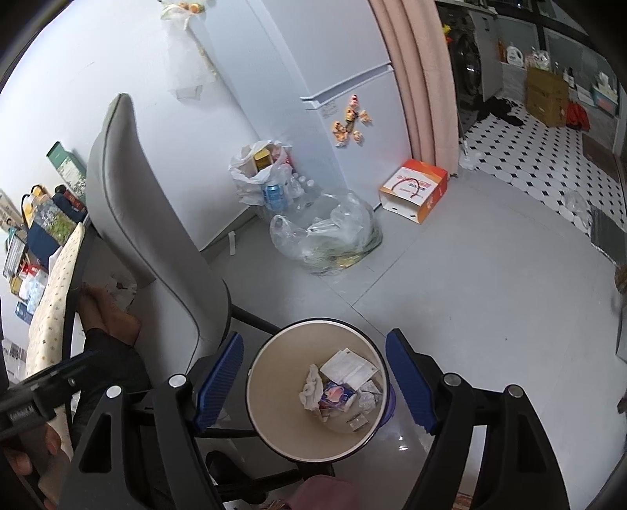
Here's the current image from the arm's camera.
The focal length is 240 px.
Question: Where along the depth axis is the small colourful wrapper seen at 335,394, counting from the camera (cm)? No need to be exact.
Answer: 49

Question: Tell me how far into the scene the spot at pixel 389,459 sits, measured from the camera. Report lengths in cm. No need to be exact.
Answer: 52

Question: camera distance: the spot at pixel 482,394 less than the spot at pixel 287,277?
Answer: Yes.

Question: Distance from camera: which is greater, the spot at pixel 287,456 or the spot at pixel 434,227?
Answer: spot at pixel 434,227

